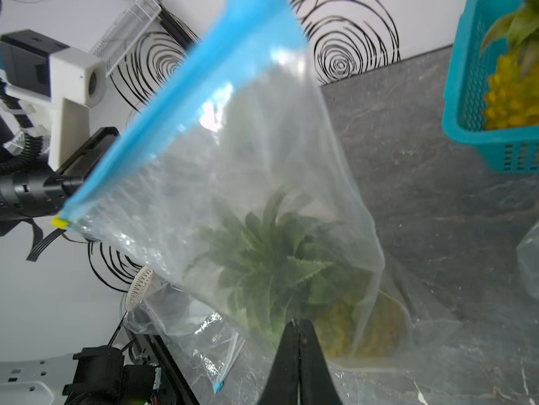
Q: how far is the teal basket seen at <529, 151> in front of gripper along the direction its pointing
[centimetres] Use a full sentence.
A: Ignoring sideways offset, the teal basket seen at <529, 151> is ahead of the fingertips along the gripper's axis by 15.6 cm.
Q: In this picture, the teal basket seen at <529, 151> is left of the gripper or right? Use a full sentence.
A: Aligning the TCP with the teal basket seen at <529, 151> requires a shift to the right.
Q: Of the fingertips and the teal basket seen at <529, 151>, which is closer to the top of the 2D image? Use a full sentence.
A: The teal basket seen at <529, 151> is nearer the top of the 2D image than the fingertips.
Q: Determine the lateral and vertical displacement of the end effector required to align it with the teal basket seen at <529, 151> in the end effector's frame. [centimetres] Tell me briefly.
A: Move 22.2 cm right and 3.1 cm up.
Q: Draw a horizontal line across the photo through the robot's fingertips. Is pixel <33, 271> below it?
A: No.
